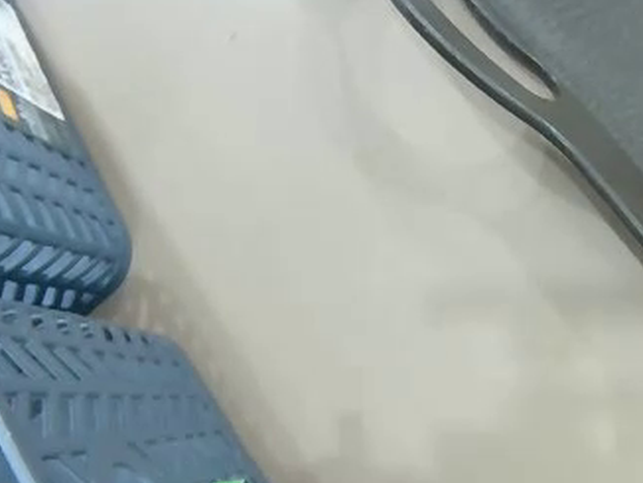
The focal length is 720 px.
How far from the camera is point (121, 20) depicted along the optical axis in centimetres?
31.2

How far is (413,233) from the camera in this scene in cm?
25.4

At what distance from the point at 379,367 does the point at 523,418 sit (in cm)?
5.4

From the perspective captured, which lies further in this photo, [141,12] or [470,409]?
[141,12]

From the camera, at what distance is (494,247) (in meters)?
0.244

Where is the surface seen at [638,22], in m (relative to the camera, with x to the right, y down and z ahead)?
(0.114, -0.082, 0.236)

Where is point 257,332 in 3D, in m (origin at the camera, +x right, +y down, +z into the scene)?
(-0.024, 0.034, 0.267)

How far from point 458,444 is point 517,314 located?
5.0 centimetres

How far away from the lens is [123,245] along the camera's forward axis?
283 mm

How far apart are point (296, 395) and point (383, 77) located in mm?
123

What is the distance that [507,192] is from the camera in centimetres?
24.5

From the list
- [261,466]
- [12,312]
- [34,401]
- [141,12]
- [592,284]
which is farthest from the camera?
[141,12]

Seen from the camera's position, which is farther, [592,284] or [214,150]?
[214,150]

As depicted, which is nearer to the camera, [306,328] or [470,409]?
[470,409]

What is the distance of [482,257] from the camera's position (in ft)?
0.803

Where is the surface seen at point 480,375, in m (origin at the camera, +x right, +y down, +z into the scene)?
(0.054, 0.046, 0.239)

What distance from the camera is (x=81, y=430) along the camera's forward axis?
0.172 meters

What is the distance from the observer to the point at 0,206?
0.683ft

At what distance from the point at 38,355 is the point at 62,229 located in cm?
7.4

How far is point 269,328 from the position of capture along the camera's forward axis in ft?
0.873

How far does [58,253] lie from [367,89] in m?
0.128

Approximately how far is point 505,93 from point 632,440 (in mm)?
123

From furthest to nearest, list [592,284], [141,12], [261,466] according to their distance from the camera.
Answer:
[141,12] → [261,466] → [592,284]
